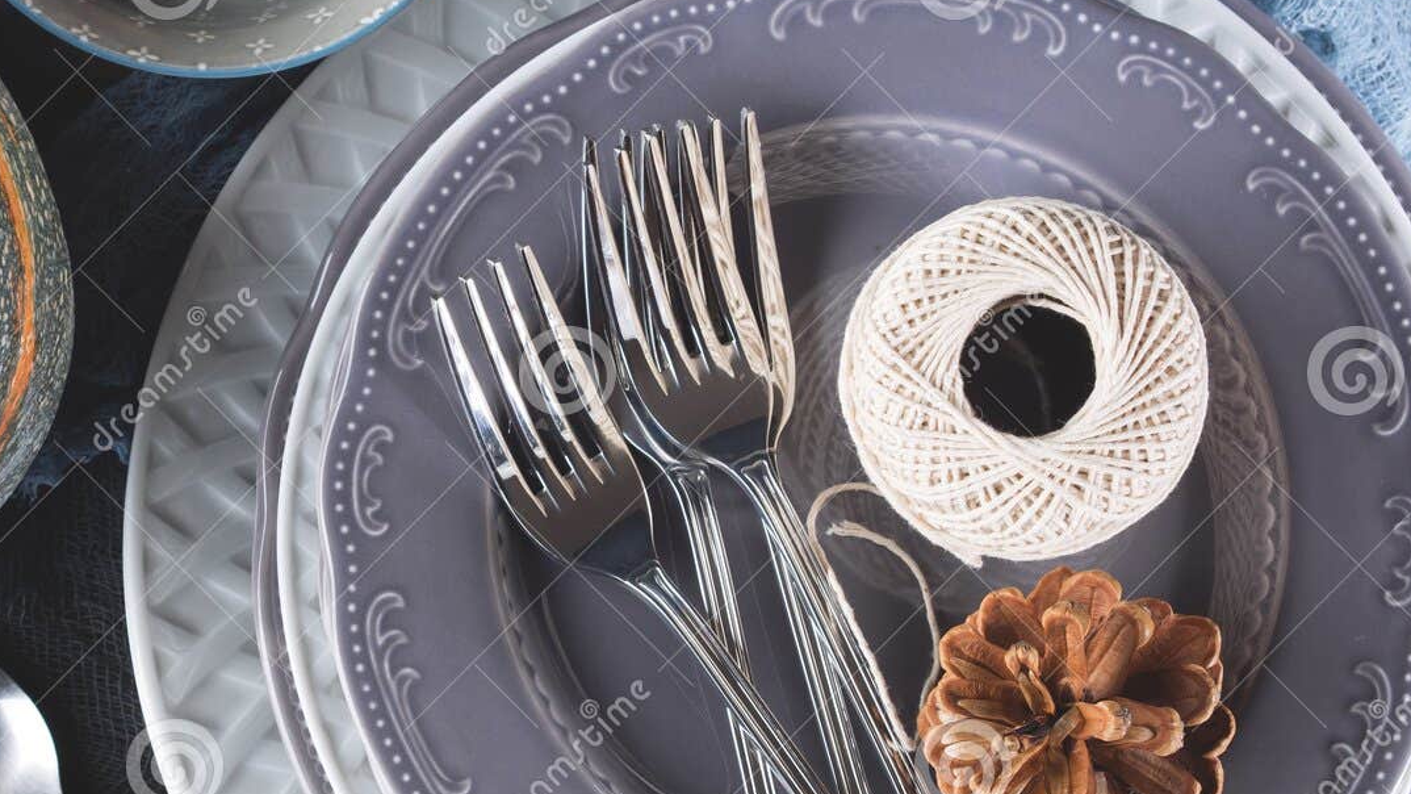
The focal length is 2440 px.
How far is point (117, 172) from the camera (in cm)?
47.8
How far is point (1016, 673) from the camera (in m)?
0.41
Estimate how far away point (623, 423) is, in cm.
43.0
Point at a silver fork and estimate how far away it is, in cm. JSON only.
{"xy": [650, 402], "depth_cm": 42.5}
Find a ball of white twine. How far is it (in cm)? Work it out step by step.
Position in the image: (991, 462)
Edge pixels: (848, 420), (1201, 343)
Size in pixels = sqrt((1201 - 848)^2 + (420 - 343)^2) = 361 px
Actual size ≈ 6.0 cm
Depth = focal length * actual size / size in pixels = 2440 * 6.0 / 361 = 40.6 cm
